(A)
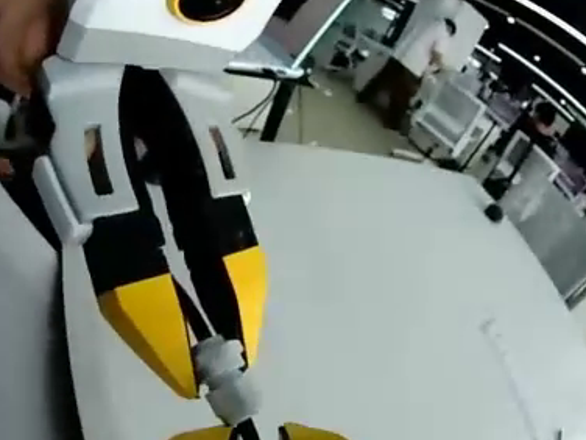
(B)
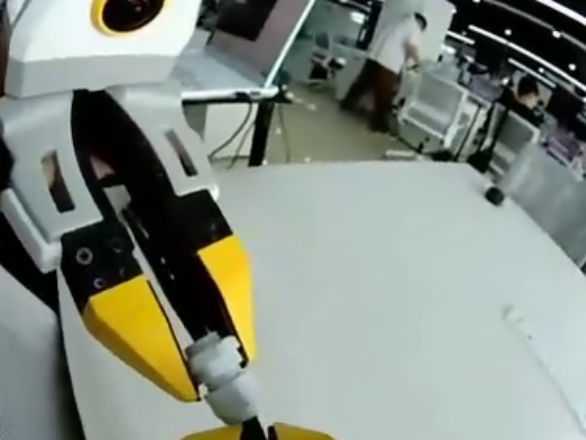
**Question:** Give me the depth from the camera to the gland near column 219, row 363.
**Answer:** Close to 10.2 centimetres.

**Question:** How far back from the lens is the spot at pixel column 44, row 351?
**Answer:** Looks like 22.5 centimetres.

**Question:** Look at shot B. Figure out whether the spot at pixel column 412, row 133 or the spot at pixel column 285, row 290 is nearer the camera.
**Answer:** Pretty sure it's the spot at pixel column 285, row 290.

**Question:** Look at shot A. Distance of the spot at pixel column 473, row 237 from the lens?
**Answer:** Its depth is about 69.1 centimetres.

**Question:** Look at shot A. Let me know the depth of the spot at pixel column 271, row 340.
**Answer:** The camera is 30.9 centimetres from the spot at pixel column 271, row 340.

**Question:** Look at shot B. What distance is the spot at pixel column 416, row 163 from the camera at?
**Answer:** The depth is 85.8 centimetres.

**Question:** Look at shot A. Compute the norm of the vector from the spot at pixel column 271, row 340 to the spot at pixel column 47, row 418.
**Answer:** approx 22.4 centimetres

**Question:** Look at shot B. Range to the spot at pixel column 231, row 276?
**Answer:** Close to 12.1 centimetres.

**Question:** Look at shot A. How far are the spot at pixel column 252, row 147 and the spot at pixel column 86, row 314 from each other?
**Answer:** ~39.3 centimetres

